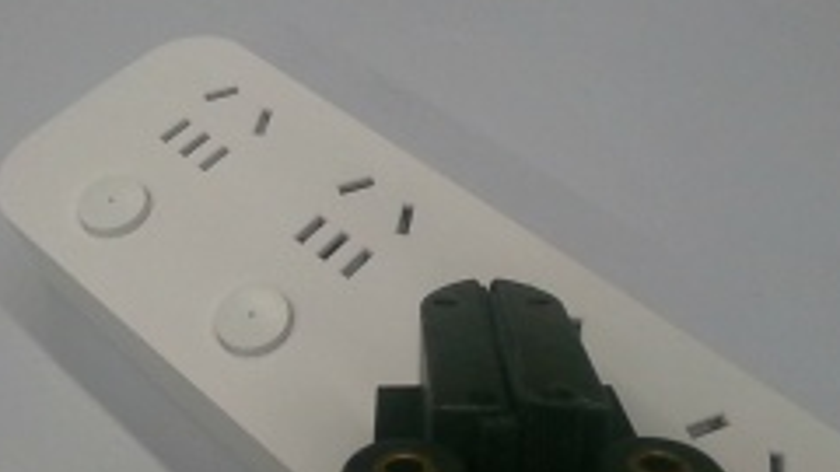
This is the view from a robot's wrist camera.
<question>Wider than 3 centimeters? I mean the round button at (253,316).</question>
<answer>nope</answer>
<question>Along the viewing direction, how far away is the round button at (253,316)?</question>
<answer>Estimated at 0.143 meters.</answer>
